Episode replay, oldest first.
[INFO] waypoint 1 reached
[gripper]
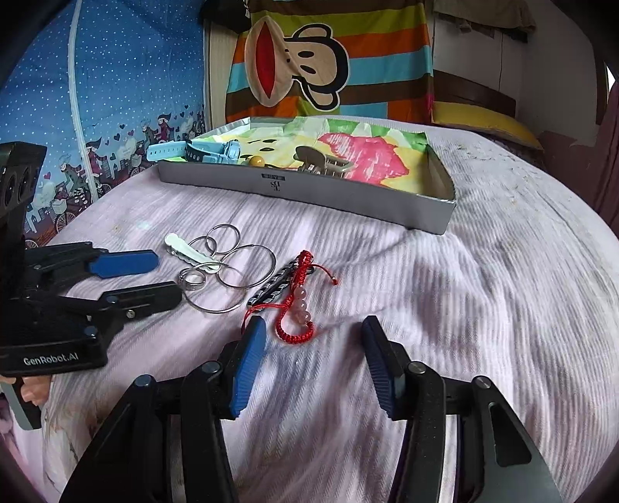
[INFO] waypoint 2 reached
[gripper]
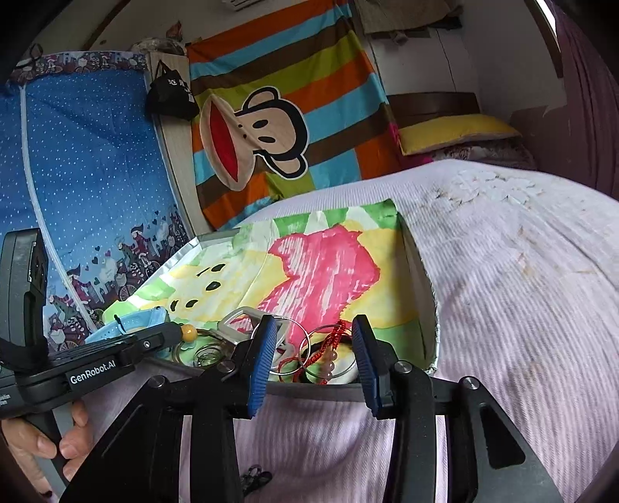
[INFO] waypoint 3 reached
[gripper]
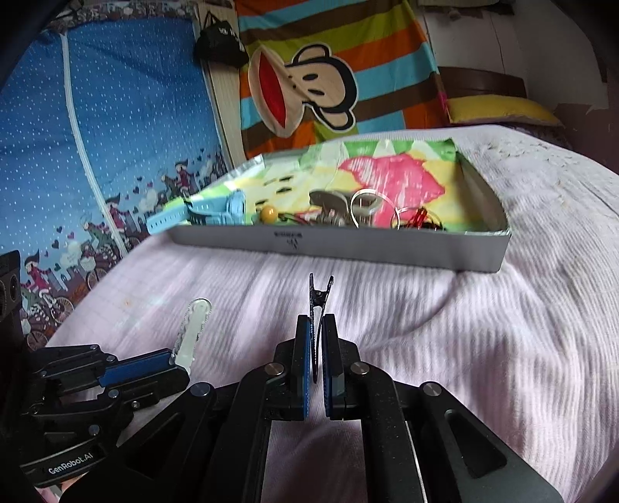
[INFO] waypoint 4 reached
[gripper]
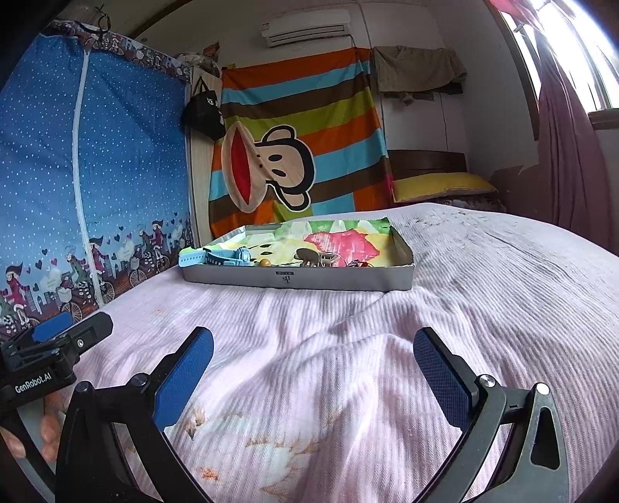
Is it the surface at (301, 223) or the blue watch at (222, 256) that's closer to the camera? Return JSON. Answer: {"result": "blue watch at (222, 256)"}
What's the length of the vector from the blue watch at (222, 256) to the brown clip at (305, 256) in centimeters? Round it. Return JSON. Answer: {"result_cm": 13}
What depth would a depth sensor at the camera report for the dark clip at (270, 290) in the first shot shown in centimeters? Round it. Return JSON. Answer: {"result_cm": 15}
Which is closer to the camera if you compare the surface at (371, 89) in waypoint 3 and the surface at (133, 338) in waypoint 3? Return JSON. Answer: {"result": "surface at (133, 338) in waypoint 3"}
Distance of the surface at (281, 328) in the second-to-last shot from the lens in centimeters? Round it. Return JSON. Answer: {"result_cm": 15}
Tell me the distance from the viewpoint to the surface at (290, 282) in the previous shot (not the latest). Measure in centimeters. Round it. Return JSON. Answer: {"result_cm": 18}
